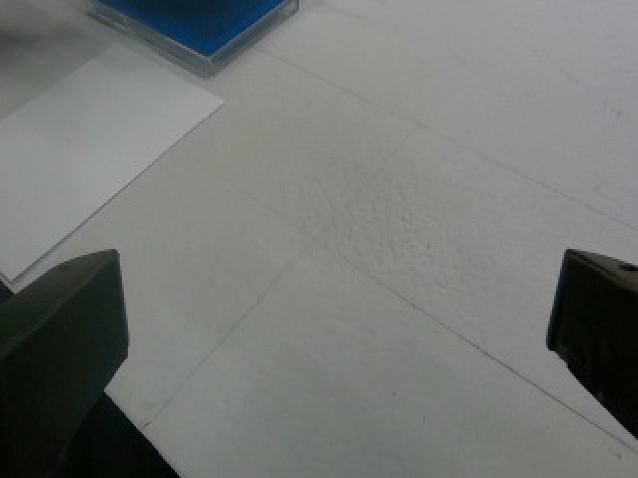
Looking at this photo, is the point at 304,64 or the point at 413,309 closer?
the point at 413,309

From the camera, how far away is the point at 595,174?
0.22 metres

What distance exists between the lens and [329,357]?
17.8cm

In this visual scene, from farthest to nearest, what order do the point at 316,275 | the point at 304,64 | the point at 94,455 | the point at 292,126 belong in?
the point at 304,64, the point at 292,126, the point at 316,275, the point at 94,455

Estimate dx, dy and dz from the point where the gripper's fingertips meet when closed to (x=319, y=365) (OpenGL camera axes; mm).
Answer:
(-3, -45, -63)

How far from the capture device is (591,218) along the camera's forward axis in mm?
210

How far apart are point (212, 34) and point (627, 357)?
0.882 feet

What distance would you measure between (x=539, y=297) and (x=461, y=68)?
0.15m

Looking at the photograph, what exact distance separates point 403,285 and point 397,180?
59 mm

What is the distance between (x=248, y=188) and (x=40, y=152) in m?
0.13

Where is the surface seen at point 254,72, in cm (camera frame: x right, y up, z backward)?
(-4.1, 10.4, -26.8)

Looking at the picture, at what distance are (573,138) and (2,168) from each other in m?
0.31

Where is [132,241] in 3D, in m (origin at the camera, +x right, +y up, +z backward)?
(-0.091, -0.001, -0.207)

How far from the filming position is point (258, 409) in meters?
0.17

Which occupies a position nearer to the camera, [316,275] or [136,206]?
[316,275]

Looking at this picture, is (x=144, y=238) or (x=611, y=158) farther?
(x=611, y=158)

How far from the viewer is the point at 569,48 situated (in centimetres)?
27.3

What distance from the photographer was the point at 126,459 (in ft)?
0.52

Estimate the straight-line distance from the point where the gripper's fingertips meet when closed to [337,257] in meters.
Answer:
0.09

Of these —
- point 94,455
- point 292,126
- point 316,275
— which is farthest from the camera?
point 292,126

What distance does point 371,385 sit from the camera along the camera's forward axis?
0.563 ft

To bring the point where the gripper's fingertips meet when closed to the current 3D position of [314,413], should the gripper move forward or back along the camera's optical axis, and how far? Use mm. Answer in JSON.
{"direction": "forward", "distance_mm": 54}

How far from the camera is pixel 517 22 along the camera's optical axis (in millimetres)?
288

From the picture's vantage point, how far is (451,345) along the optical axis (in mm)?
179

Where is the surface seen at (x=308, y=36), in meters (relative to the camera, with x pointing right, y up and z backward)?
(-0.008, 0.134, -0.286)

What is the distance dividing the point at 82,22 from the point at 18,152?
0.12 metres

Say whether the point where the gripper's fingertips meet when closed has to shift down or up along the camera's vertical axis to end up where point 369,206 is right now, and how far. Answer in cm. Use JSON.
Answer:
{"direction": "up", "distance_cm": 2.3}
